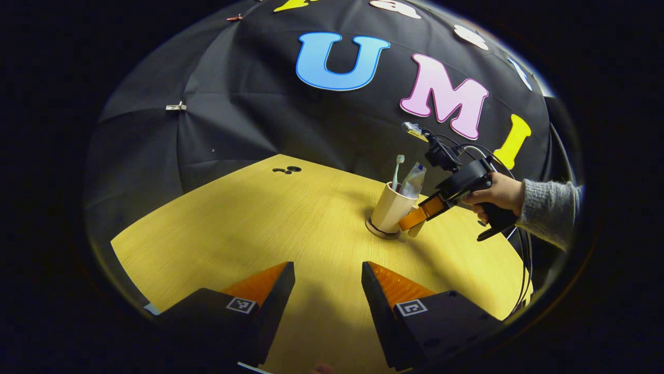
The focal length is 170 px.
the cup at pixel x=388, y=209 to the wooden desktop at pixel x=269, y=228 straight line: 24 centimetres
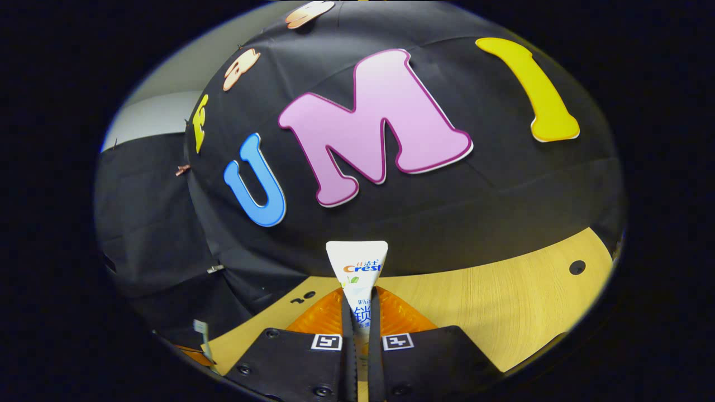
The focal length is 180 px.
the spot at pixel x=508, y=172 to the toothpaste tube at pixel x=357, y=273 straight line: 32 centimetres
